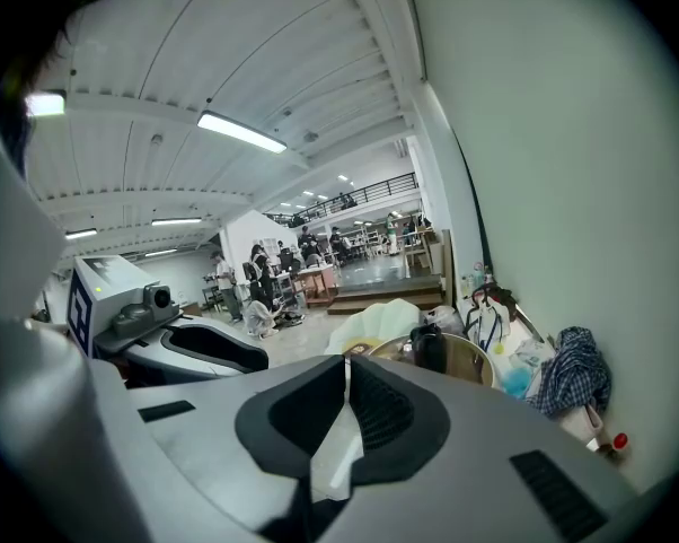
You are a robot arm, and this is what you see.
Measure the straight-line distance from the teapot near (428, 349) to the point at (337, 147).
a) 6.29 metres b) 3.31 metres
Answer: b
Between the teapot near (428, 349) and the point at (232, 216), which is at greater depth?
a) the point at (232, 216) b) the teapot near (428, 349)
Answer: a
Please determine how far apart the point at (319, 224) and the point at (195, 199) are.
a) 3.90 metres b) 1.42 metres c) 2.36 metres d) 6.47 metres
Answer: a
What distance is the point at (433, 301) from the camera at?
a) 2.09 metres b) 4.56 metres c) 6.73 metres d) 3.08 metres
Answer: a
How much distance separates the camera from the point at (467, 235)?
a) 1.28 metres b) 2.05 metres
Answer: a
